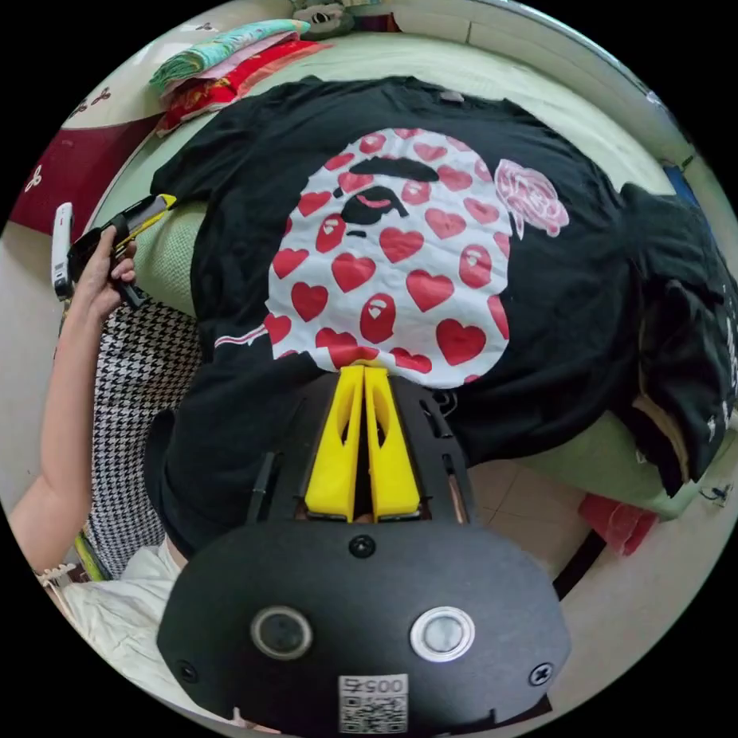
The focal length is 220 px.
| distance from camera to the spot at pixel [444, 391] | 6.3 inches. |
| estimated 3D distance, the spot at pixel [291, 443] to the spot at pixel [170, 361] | 25.7 inches. |
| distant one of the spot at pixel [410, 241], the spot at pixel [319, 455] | The spot at pixel [410, 241]. |
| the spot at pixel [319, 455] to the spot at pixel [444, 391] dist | 4.6 inches. |
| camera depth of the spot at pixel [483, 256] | 6.1 inches. |
